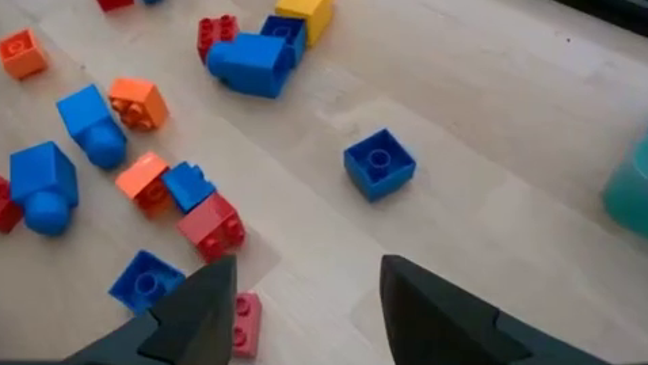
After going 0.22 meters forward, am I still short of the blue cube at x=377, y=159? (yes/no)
no
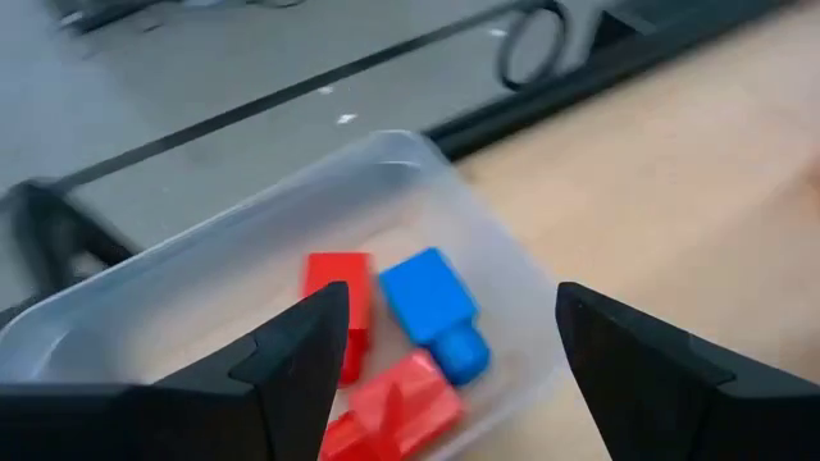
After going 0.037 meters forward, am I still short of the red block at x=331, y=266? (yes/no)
yes
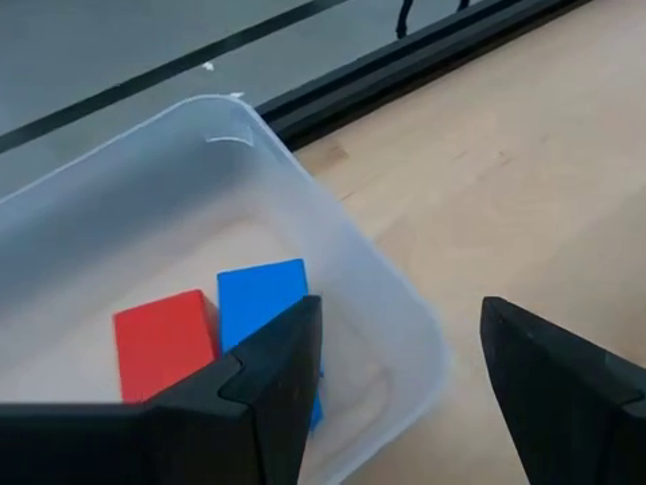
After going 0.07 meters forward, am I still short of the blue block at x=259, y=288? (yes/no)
no
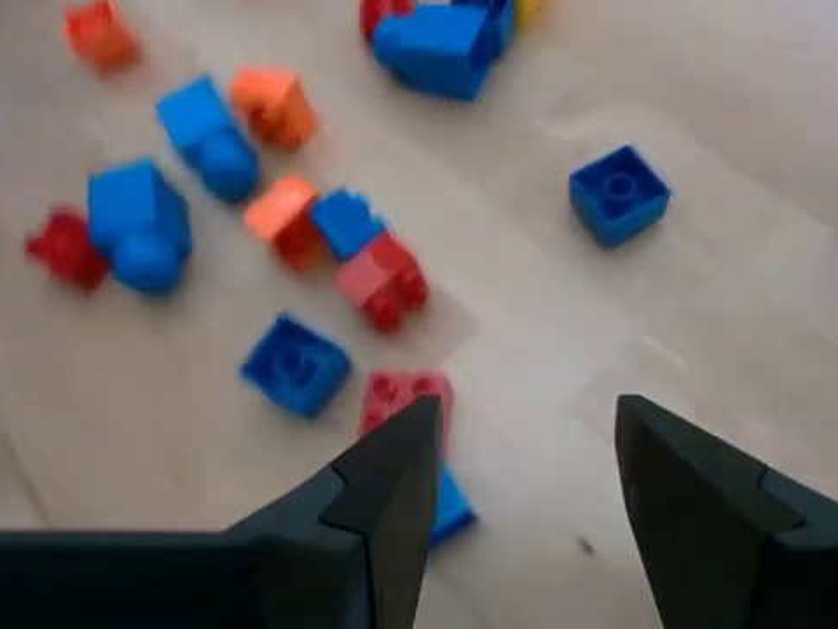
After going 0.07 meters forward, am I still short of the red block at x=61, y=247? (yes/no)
yes
